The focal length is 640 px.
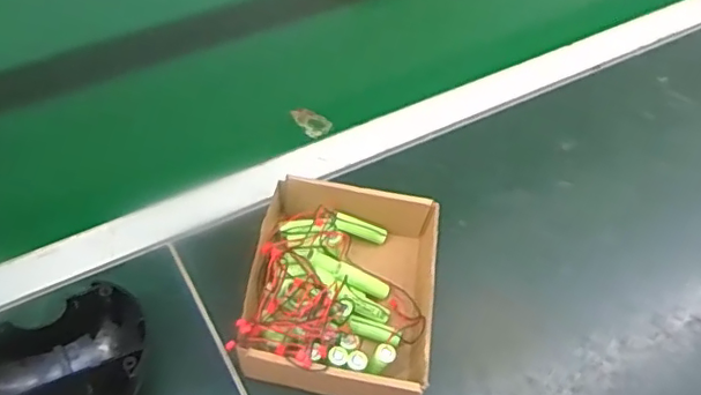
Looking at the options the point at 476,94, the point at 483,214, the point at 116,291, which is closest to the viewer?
the point at 116,291

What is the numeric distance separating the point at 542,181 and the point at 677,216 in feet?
0.44

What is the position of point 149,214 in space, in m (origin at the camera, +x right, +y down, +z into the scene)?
(-0.187, 0.016, 0.584)

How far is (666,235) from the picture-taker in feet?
2.05

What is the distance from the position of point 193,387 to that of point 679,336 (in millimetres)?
402

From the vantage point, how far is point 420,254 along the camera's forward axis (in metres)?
0.57

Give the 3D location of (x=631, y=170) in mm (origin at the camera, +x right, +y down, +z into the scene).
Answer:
(283, -27, 676)

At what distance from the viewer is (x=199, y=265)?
570 millimetres

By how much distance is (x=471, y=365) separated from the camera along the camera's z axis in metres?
0.53

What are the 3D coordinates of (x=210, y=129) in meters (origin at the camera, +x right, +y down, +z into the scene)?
(-0.210, -0.101, 0.953)

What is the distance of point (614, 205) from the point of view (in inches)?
25.32

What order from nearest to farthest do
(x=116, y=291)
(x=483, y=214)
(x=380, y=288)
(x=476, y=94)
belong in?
(x=116, y=291), (x=380, y=288), (x=483, y=214), (x=476, y=94)

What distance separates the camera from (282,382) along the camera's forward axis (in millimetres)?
487

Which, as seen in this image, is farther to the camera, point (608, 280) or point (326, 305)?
point (608, 280)

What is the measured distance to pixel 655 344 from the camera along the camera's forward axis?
1.807 ft

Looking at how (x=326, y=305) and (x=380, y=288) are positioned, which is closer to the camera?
(x=326, y=305)

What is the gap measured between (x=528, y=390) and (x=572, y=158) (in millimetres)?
256

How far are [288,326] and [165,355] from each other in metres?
0.11

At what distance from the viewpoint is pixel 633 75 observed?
74.3cm

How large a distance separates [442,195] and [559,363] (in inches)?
7.08

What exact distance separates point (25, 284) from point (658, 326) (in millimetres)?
532

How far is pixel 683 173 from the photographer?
0.68 metres

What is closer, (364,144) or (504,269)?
(504,269)
